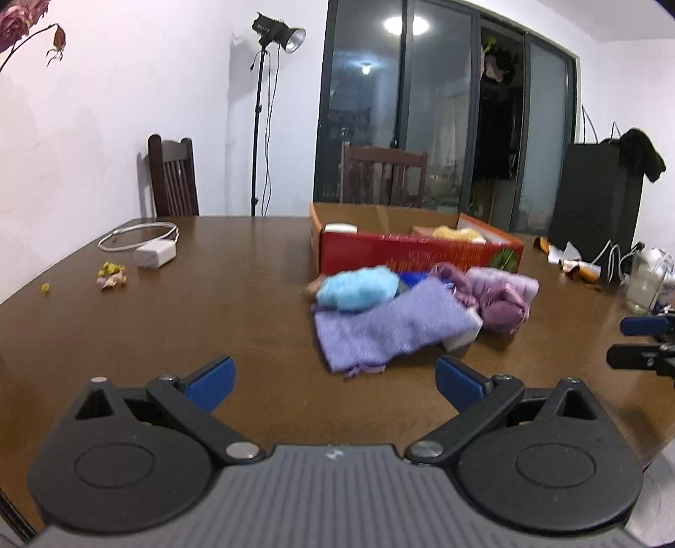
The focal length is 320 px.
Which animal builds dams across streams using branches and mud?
The beaver.

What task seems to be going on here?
Possibly sorting or packing cloths into a box.

Is it more than 76 cm from the camera to the spot at pixel x=227, y=157? Write 1 for yes and 0 for no.
1

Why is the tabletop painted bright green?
It isn't green; it's brown.

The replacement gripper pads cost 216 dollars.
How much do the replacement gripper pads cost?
The replacement gripper pads cost 216 dollars.

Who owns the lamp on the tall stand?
The photo can't tell me that.

